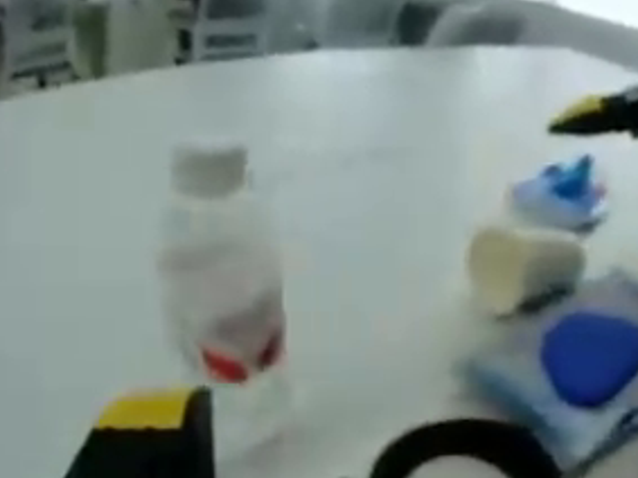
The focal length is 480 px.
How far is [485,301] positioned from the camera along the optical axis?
36.8 centimetres

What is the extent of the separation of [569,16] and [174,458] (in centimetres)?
291.2

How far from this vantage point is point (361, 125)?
2.397 ft

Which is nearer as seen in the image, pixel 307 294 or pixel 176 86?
pixel 307 294

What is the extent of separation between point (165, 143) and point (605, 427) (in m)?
0.608

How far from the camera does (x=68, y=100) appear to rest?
0.800 metres

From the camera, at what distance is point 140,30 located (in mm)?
2722

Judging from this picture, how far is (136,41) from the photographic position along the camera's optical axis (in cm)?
274.8

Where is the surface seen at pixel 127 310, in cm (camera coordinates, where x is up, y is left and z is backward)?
(-5.7, 15.7, -36.0)

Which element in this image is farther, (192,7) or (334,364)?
(192,7)

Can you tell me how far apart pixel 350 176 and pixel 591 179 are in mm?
346

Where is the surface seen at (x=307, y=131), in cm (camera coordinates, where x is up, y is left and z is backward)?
(15.4, 2.0, -69.2)

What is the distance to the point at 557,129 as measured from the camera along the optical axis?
323mm

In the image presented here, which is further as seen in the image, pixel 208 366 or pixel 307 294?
pixel 307 294

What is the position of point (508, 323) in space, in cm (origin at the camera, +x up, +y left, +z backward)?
(-6.8, -14.3, -34.5)

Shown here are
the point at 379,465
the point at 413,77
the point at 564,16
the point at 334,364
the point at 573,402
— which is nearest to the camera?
the point at 379,465

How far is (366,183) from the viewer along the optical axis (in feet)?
1.837

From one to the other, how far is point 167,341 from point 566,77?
1.351 meters

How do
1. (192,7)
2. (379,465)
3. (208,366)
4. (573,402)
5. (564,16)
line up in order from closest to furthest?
(208,366)
(379,465)
(573,402)
(564,16)
(192,7)

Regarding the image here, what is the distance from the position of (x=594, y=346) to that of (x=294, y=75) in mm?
838

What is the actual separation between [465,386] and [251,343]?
0.523 ft

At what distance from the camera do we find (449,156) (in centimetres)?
64.2

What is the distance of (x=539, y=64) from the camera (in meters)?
1.384
